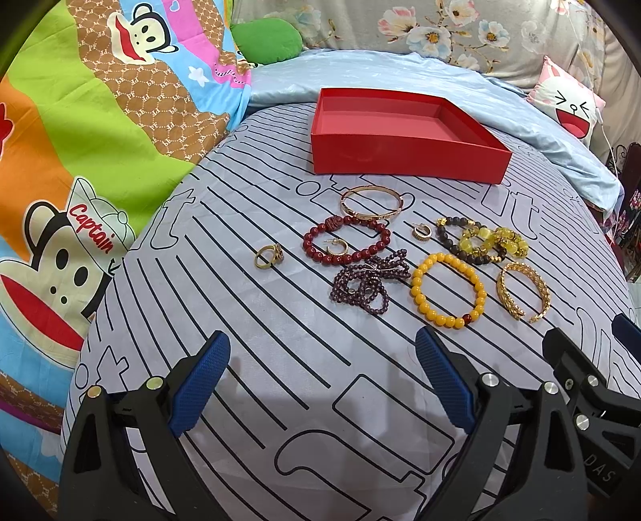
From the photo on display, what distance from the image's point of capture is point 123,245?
24.5 cm

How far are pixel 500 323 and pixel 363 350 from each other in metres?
0.11

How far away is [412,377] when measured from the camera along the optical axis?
132 mm

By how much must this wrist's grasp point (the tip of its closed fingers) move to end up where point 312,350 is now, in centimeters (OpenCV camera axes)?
(-0.5, 2.2, 1.8)

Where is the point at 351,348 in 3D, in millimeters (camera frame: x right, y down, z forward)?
(19, 55, 148)

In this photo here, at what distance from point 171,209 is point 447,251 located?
292 millimetres

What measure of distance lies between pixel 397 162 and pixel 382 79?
0.41 m

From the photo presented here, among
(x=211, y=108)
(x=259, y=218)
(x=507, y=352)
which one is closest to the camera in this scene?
(x=507, y=352)

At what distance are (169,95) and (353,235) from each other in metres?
0.42

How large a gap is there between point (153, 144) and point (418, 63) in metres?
1.05

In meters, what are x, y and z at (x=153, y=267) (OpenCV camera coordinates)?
(-0.158, 0.006, 0.195)

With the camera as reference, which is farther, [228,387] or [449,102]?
[449,102]

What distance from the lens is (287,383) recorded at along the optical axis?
0.446ft

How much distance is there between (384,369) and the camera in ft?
0.45

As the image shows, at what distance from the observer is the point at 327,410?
0.409 ft

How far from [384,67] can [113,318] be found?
0.93 meters

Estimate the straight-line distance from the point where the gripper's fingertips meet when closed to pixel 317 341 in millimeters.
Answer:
28

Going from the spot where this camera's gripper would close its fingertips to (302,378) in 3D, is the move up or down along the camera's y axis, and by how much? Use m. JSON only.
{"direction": "down", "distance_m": 0.037}

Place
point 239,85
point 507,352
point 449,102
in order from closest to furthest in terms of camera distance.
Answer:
point 507,352 → point 449,102 → point 239,85

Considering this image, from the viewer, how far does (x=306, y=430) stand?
117 mm

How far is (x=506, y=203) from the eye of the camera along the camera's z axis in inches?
8.99

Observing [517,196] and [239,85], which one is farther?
[239,85]

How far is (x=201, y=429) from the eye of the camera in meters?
0.11

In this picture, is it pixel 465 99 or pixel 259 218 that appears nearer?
pixel 259 218

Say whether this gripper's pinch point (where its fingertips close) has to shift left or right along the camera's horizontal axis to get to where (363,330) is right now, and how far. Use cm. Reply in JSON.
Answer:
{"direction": "right", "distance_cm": 2.8}

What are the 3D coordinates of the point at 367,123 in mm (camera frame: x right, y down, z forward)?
(79, -227, 358)

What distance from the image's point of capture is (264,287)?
18.0 centimetres
